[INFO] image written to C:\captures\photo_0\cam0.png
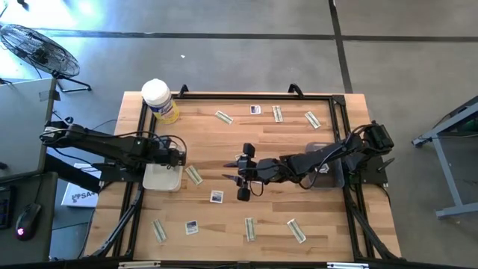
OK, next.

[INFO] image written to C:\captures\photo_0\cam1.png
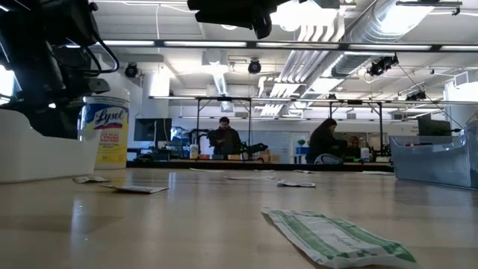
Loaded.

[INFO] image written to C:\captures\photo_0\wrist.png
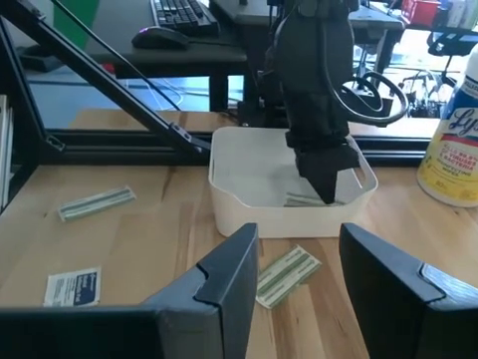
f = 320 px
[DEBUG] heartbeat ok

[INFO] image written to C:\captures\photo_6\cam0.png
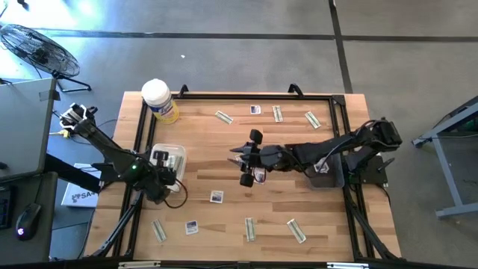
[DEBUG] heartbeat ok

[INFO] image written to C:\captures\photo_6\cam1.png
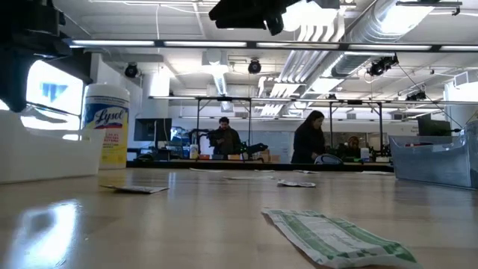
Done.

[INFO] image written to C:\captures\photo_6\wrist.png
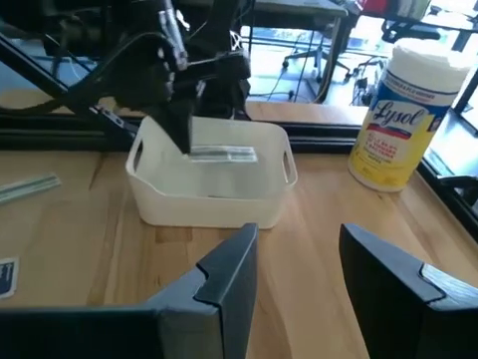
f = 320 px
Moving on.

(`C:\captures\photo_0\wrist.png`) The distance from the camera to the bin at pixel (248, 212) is 0.36 meters.
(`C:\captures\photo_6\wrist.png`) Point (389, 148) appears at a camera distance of 0.46 meters.
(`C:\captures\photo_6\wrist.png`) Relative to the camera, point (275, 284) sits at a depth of 0.36 meters.
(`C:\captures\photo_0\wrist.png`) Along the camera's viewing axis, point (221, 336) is 0.06 meters out.
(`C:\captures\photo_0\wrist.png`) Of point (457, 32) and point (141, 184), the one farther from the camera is point (457, 32).
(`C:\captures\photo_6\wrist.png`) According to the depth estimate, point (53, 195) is 0.43 meters from the camera.
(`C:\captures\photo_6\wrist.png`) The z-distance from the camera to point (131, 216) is 0.42 meters.
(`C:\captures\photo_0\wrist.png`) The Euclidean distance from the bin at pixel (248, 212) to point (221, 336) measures 0.30 meters.
